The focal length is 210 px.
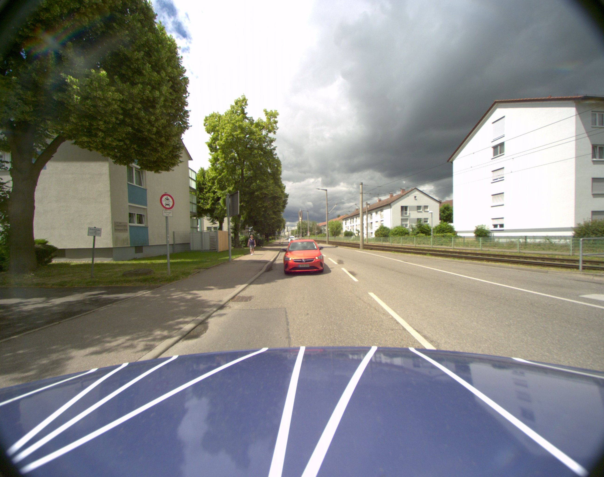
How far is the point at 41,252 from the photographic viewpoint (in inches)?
366

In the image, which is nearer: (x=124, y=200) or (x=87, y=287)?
(x=87, y=287)

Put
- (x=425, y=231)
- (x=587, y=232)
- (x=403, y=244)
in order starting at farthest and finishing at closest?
(x=425, y=231) > (x=403, y=244) > (x=587, y=232)

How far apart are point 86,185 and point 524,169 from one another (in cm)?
3519

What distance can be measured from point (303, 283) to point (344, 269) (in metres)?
3.18

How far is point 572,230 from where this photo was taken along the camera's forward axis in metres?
15.9

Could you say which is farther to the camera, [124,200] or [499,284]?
[124,200]

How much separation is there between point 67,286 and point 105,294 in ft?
6.10

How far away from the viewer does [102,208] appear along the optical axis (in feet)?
38.6

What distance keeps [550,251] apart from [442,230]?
13.8 meters

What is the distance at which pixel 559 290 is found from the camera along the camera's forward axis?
571 cm

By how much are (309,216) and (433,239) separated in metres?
47.1

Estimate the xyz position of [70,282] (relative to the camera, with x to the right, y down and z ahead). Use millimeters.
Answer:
(-8248, 1486, 7499)

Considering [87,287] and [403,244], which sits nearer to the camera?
[87,287]

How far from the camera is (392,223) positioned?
46.3 metres

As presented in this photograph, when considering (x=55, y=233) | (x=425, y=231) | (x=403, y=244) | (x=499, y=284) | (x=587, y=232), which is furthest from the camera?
(x=425, y=231)

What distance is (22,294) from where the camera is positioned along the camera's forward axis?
20.8 ft

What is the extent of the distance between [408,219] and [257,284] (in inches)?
1828

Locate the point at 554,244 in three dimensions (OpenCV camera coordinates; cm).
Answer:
(1854, 29, 1568)

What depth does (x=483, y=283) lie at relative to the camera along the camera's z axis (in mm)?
6803

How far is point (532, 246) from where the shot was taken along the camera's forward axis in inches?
662

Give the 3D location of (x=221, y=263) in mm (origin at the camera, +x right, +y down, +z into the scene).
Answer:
(-4697, 1290, 12141)

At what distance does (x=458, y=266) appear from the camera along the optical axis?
33.0 feet
